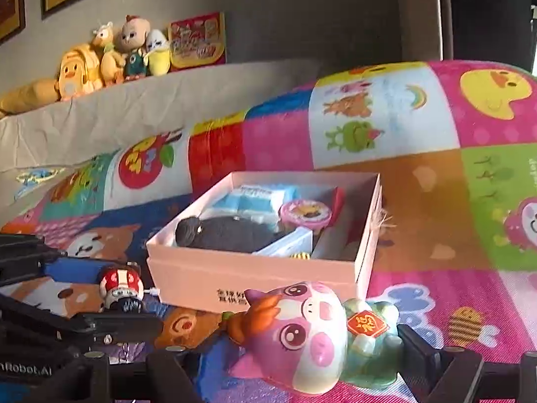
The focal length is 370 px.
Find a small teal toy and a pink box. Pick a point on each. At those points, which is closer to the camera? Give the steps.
Small teal toy: pixel (373, 341), depth ≈ 11.1 cm
Pink box: pixel (196, 279), depth ≈ 31.8 cm
Depths: 11.1 < 31.8
Closer to the camera: small teal toy
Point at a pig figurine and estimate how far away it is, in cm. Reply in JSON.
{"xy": [293, 330], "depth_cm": 11.5}
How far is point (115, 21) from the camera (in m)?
1.240
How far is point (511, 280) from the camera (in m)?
0.348
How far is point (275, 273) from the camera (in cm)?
29.3
